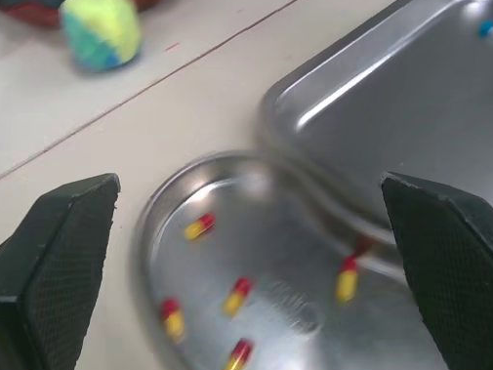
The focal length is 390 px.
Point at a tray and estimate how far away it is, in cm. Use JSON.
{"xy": [275, 235], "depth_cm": 21.1}
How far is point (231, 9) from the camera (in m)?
0.391
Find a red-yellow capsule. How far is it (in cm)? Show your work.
Location: (206, 223)
Opposite edges: (186, 236), (214, 217)
Size in the image = sqrt((214 - 186)^2 + (236 - 217)^2) = 34 px
Physical size ≈ 1.9 cm
Distance from the camera = focal length * physical size / size in the image = 390 * 1.9 / 34 = 21.8 cm
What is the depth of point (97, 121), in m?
0.295
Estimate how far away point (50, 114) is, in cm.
30.9
